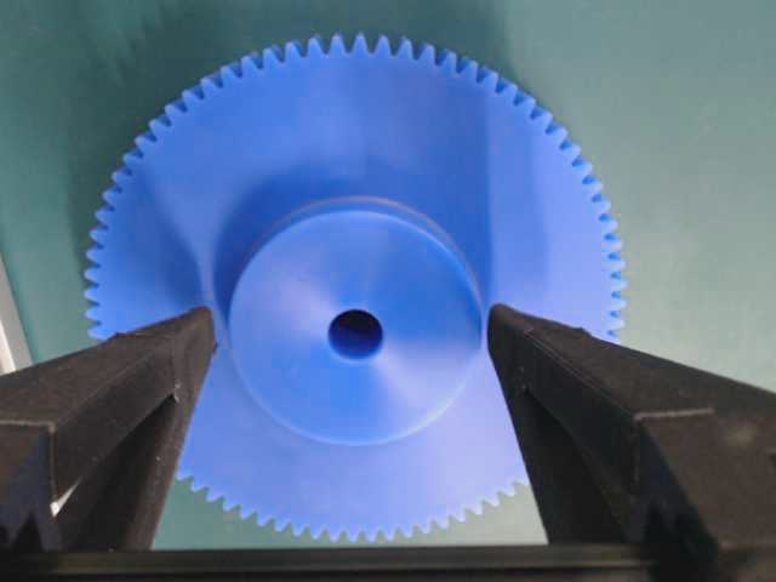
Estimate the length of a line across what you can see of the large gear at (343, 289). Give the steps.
True size ≈ 13.3 cm
Endpoints: (212, 498), (484, 68)
Apparent size = √((484 - 212)² + (498 - 68)²) = 509 px
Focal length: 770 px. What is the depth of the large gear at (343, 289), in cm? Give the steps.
Depth = focal length × true size / apparent size = 770 × 13.3 / 509 = 20.1 cm
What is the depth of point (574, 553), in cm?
8.6
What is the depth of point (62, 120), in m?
0.19
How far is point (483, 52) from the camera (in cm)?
18.7
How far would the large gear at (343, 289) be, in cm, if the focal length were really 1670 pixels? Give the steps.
Depth = focal length × true size / apparent size = 1670 × 13.3 / 509 = 43.6 cm
